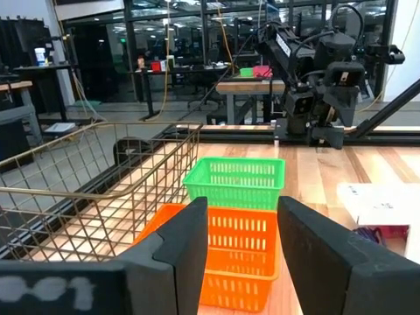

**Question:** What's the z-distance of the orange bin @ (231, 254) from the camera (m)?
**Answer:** 0.353

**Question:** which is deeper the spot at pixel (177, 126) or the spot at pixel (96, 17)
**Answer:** spot at pixel (96, 17)

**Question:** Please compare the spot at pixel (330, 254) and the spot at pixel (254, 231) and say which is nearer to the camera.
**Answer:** spot at pixel (330, 254)

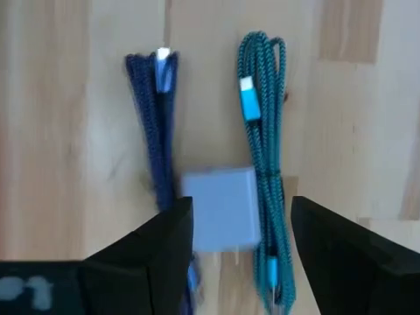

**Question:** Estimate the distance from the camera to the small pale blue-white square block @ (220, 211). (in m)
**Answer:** 0.156

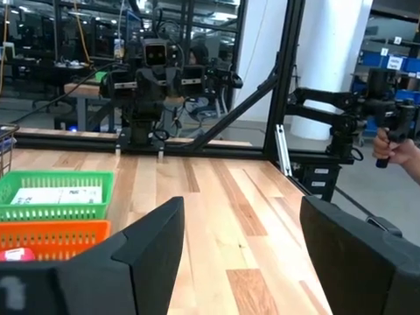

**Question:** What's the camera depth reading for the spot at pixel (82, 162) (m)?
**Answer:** 0.651

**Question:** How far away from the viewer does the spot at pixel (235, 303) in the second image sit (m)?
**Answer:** 0.189

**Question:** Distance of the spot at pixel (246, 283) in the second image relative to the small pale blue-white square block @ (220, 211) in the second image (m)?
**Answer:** 0.067

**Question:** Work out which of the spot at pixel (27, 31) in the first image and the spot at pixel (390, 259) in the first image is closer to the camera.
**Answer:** spot at pixel (390, 259) in the first image

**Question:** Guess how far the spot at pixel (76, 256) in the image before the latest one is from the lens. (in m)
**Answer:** 0.183

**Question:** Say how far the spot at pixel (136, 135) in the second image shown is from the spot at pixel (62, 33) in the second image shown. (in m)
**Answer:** 0.073

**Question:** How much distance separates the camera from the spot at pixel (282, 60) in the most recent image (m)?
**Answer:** 0.732

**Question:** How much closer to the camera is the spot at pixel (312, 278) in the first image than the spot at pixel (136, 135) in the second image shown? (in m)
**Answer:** 0.101

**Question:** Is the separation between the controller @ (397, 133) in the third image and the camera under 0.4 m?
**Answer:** No.

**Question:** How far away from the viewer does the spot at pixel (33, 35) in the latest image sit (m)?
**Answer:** 3.931

